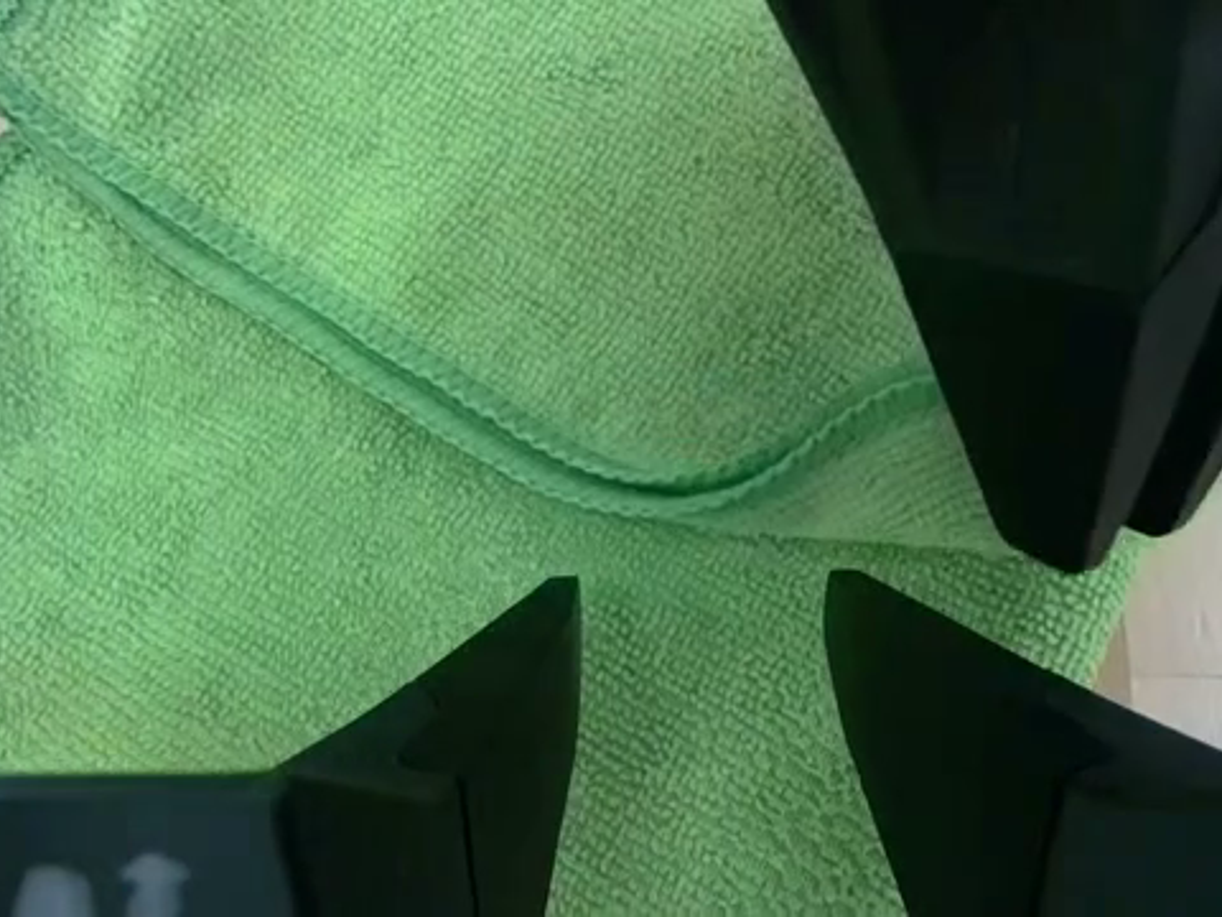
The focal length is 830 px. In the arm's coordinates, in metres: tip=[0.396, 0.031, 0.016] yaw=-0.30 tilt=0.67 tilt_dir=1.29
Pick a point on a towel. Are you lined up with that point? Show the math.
Towel: at (388, 319)
Where the gripper would land if lowered straight down: (691, 627)
Gap right in the picture ~ -0.049 m
Gap up in the picture ~ 0.051 m
Picture right, in the arm's axes = (cos(yaw), sin(yaw)) = (cos(-0.30), sin(-0.30)) = (0.955, -0.296)
Picture up, in the arm's axes = (-sin(yaw), cos(yaw)) = (0.296, 0.955)
Move = gap right * picture right + gap up * picture up = -0.049 * (0.955, -0.296) + 0.051 * (0.296, 0.955) = (-0.032, 0.063) m
New position = tip + move = (0.396, 0.031) + (-0.032, 0.063) = (0.364, 0.094) m
Length of the move = sqrt((-0.032)**2 + 0.063**2) = 0.071 m
Lined up (within 0.02 m)? 0.071 >= 0.02, so no
